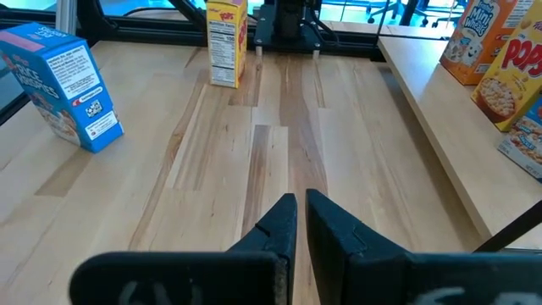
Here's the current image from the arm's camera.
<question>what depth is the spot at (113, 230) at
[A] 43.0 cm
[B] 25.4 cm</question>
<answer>[B]</answer>
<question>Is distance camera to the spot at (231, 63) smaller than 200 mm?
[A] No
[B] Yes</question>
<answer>[A]</answer>
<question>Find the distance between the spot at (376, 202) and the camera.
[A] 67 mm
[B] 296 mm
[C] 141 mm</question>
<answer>[B]</answer>
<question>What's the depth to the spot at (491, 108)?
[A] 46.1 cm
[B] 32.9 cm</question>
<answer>[B]</answer>
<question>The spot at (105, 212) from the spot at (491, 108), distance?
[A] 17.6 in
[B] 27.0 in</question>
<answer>[A]</answer>
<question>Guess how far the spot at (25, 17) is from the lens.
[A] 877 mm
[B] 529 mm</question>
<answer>[B]</answer>
